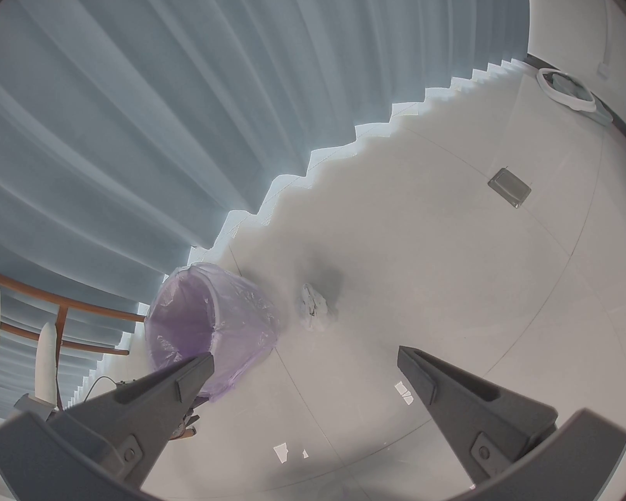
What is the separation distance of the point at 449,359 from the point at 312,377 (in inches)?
12.14

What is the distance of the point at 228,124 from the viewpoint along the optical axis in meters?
0.47

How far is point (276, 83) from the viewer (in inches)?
16.40

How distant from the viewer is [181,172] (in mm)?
493

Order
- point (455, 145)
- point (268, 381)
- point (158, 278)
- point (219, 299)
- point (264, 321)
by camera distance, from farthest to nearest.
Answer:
point (158, 278) → point (455, 145) → point (268, 381) → point (264, 321) → point (219, 299)

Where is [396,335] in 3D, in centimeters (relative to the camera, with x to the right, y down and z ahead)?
(18.3, 18.3, 39.7)

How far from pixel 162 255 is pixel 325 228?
1.800 ft

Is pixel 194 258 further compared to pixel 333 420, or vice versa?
pixel 194 258

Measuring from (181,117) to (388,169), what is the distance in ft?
1.86

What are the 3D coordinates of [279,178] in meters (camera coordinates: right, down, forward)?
(-0.124, -0.264, 0.710)

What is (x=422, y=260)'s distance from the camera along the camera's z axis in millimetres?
443

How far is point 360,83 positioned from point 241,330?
0.73m

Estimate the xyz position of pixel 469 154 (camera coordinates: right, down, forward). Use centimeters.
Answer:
(49.3, -30.6, 49.9)

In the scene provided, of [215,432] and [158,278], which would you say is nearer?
[215,432]

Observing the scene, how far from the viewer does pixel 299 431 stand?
36.7cm

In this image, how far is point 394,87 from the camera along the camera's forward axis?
56.9 cm

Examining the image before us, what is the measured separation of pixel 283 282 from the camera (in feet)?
1.78

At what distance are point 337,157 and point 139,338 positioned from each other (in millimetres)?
1103

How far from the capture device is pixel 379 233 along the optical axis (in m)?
0.51

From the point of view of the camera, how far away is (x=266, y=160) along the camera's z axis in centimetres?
61.9

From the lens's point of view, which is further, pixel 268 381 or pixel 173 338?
pixel 268 381

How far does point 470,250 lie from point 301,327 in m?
0.46

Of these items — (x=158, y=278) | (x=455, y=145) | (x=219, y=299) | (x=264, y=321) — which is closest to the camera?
(x=219, y=299)
